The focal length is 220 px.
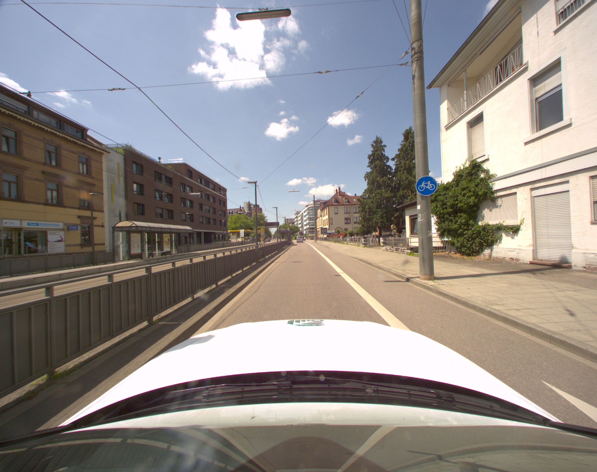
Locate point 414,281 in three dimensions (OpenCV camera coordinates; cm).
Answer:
(344, 143, 688)

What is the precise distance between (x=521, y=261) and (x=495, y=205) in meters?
2.57

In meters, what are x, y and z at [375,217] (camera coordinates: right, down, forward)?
(10.04, -2.29, 30.98)

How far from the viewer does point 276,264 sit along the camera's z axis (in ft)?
39.5

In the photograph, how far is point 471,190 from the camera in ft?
34.9

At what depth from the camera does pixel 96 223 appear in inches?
1008

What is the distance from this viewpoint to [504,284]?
5.71 metres

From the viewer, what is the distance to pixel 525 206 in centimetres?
837

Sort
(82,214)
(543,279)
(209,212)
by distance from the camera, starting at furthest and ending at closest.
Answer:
(209,212) > (82,214) > (543,279)

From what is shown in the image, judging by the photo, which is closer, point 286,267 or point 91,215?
point 286,267

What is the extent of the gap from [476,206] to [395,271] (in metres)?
5.86

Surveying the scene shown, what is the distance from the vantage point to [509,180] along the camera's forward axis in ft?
29.2

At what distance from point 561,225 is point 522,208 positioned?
1.38 meters

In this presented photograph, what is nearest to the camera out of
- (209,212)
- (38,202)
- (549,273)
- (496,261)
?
(549,273)

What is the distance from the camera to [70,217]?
2273 centimetres

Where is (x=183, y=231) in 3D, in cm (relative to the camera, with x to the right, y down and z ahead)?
(-1201, -30, 2250)

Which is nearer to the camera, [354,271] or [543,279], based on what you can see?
[543,279]

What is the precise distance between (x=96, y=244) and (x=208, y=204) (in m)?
31.7

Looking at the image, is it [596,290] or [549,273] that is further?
[549,273]

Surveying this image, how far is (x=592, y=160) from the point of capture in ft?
20.8

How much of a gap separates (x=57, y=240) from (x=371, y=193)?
36.3 meters

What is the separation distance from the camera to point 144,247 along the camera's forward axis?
19466 millimetres

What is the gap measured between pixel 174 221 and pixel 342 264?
128 ft
